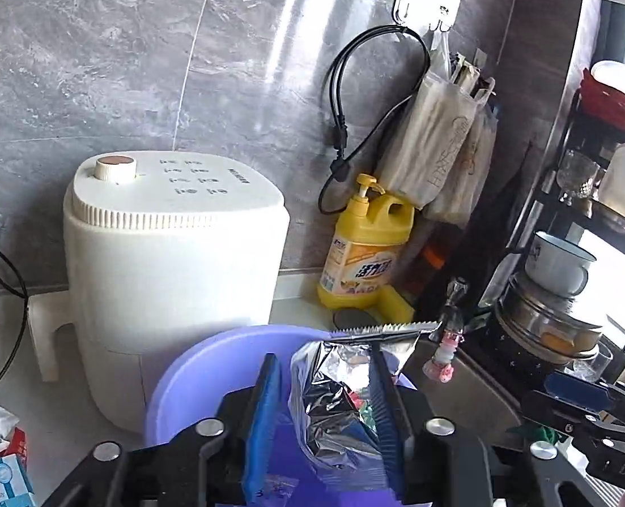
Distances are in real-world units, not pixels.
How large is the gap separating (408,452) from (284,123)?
47.3cm

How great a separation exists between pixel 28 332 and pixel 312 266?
49.6 centimetres

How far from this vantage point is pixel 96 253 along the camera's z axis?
21.1cm

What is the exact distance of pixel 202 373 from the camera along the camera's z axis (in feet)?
0.787

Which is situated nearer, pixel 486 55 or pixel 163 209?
pixel 163 209

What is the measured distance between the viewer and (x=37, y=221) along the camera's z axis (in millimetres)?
352

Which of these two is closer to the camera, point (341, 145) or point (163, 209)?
point (163, 209)

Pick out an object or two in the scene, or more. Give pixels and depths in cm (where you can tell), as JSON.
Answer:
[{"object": "white appliance", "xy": [176, 275], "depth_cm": 24.1}, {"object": "foil bag", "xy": [332, 422]}, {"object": "bench", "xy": [73, 436], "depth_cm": 27.4}, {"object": "purple bucket", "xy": [187, 383], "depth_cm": 22.6}]

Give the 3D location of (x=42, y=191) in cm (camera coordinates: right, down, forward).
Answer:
(-34.2, -8.5, 34.1)

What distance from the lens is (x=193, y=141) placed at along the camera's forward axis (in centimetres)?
42.4

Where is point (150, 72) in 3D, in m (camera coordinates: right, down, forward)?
(-0.196, -0.222, 0.348)

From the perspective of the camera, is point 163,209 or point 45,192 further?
point 45,192

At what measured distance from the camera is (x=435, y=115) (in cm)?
51.1

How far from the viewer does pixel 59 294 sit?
0.286 meters

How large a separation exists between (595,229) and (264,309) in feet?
1.766

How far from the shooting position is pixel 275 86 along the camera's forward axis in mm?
439

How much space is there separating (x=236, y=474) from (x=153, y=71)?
0.432 metres

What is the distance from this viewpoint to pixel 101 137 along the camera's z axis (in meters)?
0.356
